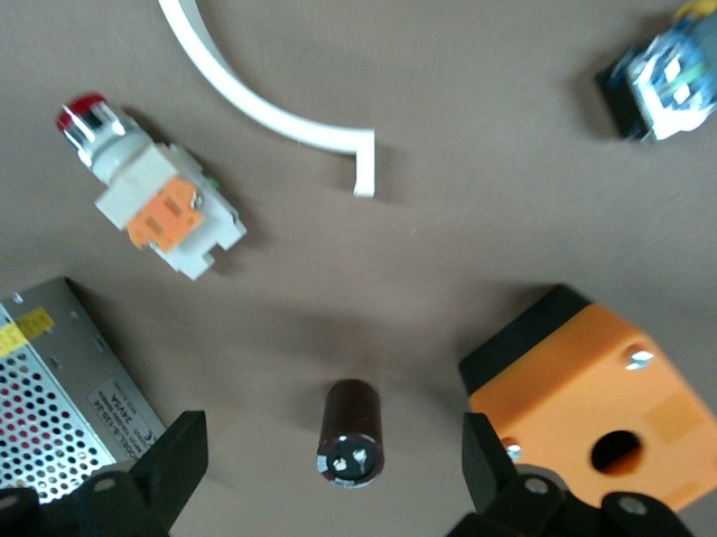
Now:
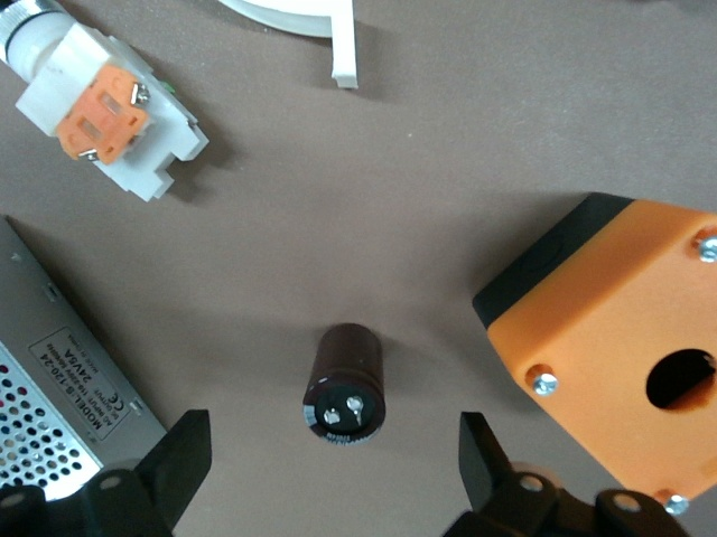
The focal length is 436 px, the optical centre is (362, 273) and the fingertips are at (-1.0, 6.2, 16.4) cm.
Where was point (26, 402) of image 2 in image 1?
[81, 442]
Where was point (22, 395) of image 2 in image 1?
[79, 436]
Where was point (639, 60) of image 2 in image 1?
[599, 185]
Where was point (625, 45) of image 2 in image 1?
[589, 172]
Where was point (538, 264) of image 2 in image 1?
[513, 344]
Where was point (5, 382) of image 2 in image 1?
[65, 425]
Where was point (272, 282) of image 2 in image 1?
[290, 342]
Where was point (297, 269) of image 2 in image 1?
[312, 332]
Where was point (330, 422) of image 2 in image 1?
[338, 469]
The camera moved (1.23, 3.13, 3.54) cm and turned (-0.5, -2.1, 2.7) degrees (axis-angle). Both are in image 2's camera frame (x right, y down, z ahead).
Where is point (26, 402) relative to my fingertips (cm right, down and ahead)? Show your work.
Same point in image 1: (81, 442)
Lens distortion: small
Corrected for the turn = (81, 442) rotated by (0.5, 2.1, -2.7) degrees = (112, 446)
Disparity in x = 112 - 26 = 86 px
Pixels from centre = 112 - 362 = -250 px
Depth = (focal length · move right - pixels from centre · move ahead) / disparity = (436 · 1.23 - (-250) · 3.54) / 86 = (536.28 - (-885)) / 86 = 1421.28 / 86 = 16.5 cm
Right of the camera ≈ -12.9 cm
Down from the camera ≈ 4.9 cm
Offset = (right, down, depth) - fingertips = (-12.9, 4.9, 16.5) - (-1.0, 6.2, 16.4) = (-11.9, -1.3, 0.1) cm
Between the fingers? no
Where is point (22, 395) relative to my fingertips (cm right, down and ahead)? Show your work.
Same point in image 1: (79, 436)
Lens distortion: small
Corrected for the turn = (79, 436) rotated by (0.5, 2.1, -2.7) degrees = (110, 441)
Disparity in x = 110 - 22 = 88 px
Pixels from centre = 110 - 362 = -252 px
Depth = (focal length · move right - pixels from centre · move ahead) / disparity = (436 · 1.23 - (-252) · 3.54) / 88 = (536.28 - (-892.08)) / 88 = 1428.36 / 88 = 16.2 cm
Right of the camera ≈ -12.8 cm
Down from the camera ≈ 4.6 cm
Offset = (right, down, depth) - fingertips = (-12.8, 4.6, 16.2) - (-1.0, 6.2, 16.4) = (-11.8, -1.6, -0.2) cm
Between the fingers? no
